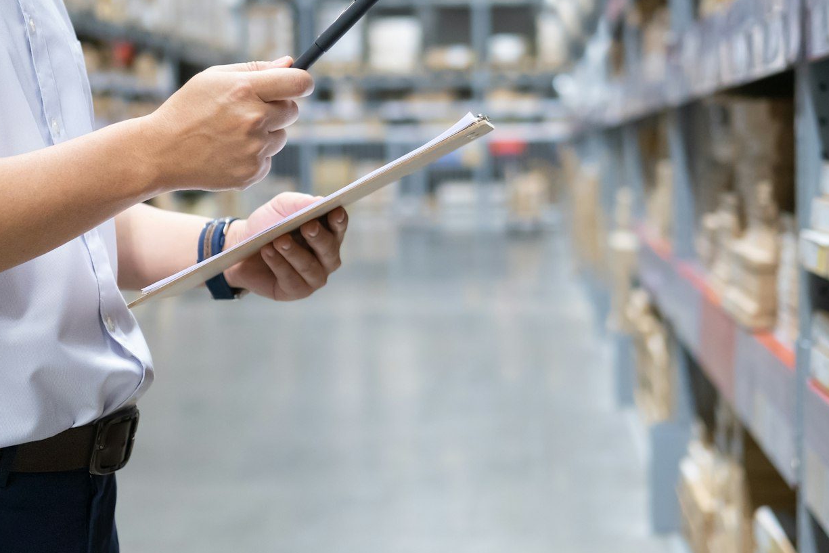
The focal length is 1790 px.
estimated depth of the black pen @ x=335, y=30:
141 cm
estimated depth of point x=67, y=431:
140 cm
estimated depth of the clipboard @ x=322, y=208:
140 cm
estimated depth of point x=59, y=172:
127 cm
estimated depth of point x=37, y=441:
138 cm
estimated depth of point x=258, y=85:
129 cm
